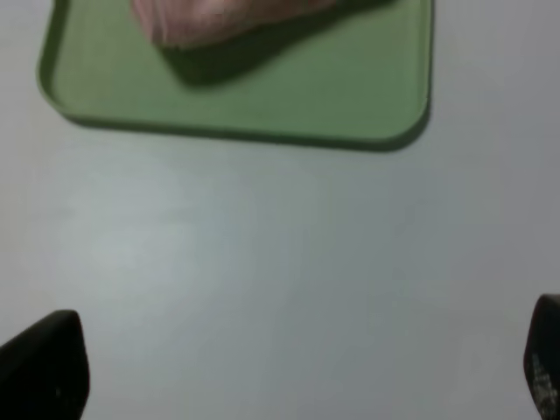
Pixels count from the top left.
**Question:** Left or right of the gripper: the tray at column 337, row 76?
**Answer:** Right.

**Question:** What's the remaining forward stroke to the fluffy cloth at column 187, row 24, in inches?
**Answer:** Approximately 10.2 in.

**Question:** Calculate the tool-frame translation, excluding approach, that aligns the gripper with the fluffy cloth at column 187, row 24. In inches, please.
**Answer:** Left 2.5 in; up 2.1 in.

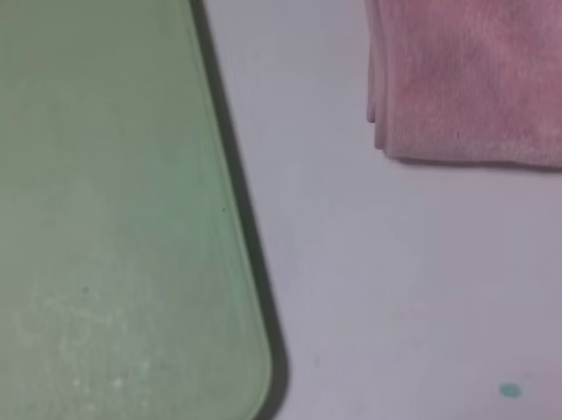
**Question:** Left or right of the gripper: the fluffy towel at column 514, row 0?
**Answer:** Right.

**Question:** What's the remaining forward stroke to the fluffy towel at column 514, row 0, in inches?
**Answer:** Approximately 10.3 in.

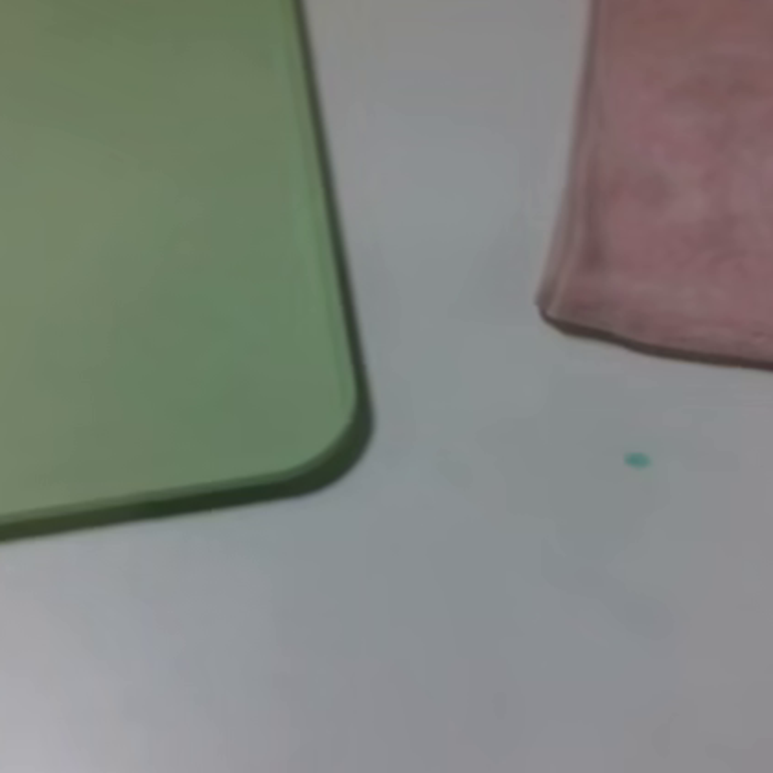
**Question:** Left or right of the gripper: the towel at column 770, row 205?
**Answer:** Right.

**Question:** What's the remaining forward stroke to the towel at column 770, row 205, in inches?
**Answer:** Approximately 13.7 in.

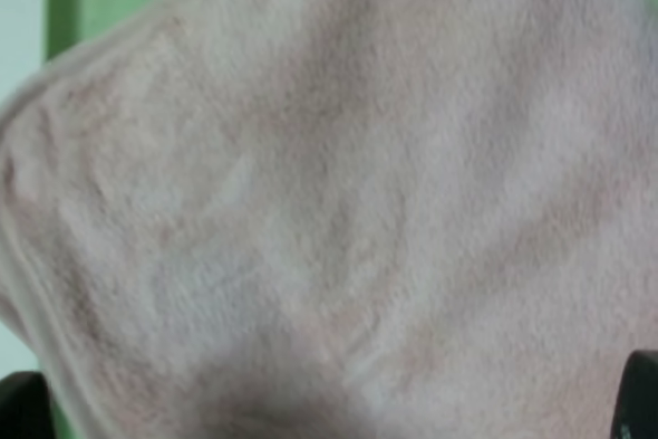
**Question:** What's the remaining forward stroke to the fluffy towel at column 312, row 232, in inches?
**Answer:** Approximately 2.8 in.

